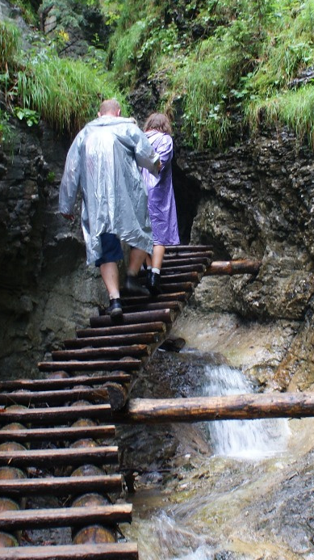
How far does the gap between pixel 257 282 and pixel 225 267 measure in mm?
542

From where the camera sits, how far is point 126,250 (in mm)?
7898

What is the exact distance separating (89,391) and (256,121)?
15.6 ft

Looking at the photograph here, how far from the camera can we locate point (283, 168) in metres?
7.52

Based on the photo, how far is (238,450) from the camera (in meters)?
6.56

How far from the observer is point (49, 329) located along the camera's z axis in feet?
23.2

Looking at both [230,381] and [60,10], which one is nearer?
[230,381]

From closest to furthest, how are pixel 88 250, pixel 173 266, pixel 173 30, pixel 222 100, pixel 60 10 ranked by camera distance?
1. pixel 88 250
2. pixel 173 266
3. pixel 222 100
4. pixel 173 30
5. pixel 60 10

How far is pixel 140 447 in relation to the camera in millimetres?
6605

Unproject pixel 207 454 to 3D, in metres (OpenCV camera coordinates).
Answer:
(0.53, 1.79, 6.53)

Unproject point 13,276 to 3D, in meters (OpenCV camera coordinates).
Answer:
(-1.45, -0.04, 6.61)

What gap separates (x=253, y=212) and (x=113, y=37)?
240 inches

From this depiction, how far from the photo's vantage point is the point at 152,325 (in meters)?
5.50

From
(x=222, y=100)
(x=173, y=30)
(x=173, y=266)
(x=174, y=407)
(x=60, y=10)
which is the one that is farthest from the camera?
(x=60, y=10)

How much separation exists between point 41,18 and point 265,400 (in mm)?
8961

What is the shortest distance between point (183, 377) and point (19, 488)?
4.17 meters

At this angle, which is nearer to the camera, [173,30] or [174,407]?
[174,407]

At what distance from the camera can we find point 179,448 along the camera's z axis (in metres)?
6.59

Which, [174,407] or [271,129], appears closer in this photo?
[174,407]

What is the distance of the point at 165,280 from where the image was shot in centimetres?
689

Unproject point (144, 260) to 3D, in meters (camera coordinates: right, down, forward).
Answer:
(-0.13, -0.23, 7.09)

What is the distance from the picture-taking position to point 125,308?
20.6 feet

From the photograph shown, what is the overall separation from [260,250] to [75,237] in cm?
247
